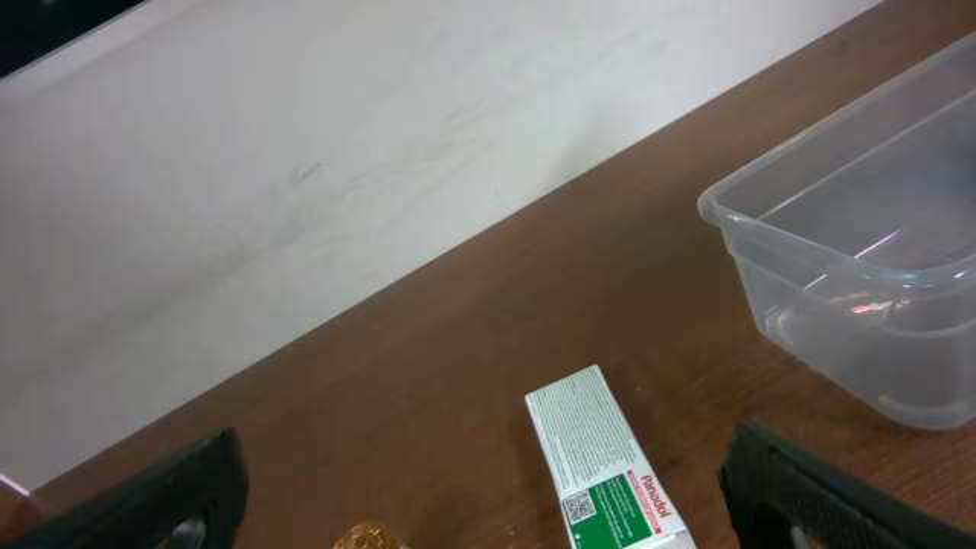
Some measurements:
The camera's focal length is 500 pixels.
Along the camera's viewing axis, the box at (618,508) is 230mm out.
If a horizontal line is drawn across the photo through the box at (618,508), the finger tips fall above it.
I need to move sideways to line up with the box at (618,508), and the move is 61mm right.
